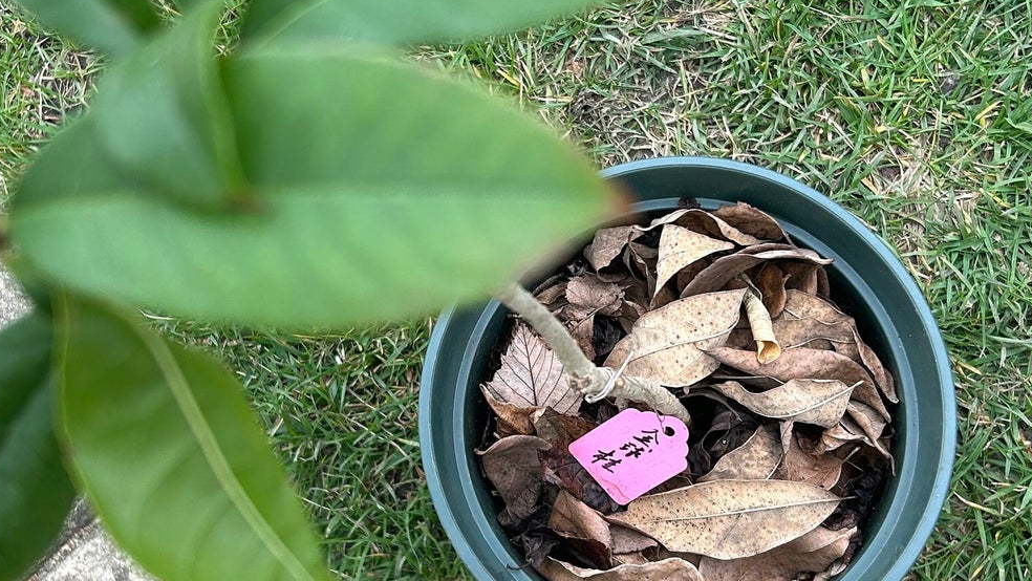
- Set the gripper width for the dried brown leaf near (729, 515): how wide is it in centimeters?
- 4.0 cm
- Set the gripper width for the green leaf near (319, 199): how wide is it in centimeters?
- 7.1 cm
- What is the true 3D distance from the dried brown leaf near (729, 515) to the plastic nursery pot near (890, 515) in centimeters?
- 7.6 cm
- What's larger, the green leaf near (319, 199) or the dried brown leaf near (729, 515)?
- The green leaf
